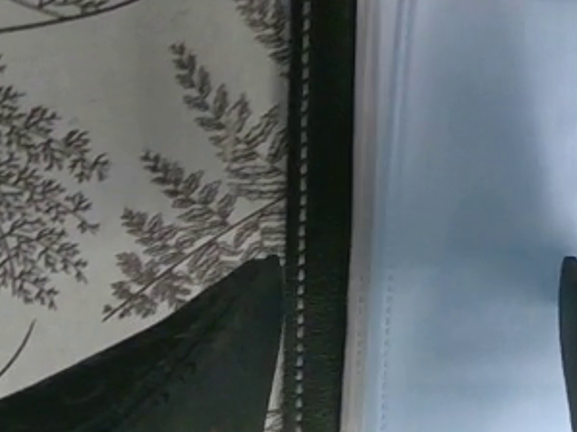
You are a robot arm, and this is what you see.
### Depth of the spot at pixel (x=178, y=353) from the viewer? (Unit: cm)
Approximately 10.1 cm

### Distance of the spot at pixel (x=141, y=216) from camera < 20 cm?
Yes

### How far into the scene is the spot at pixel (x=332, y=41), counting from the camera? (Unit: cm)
Approximately 15.4 cm

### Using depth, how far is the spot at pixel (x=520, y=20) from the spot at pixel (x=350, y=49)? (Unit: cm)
Approximately 3.2 cm

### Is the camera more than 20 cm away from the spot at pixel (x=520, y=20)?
No

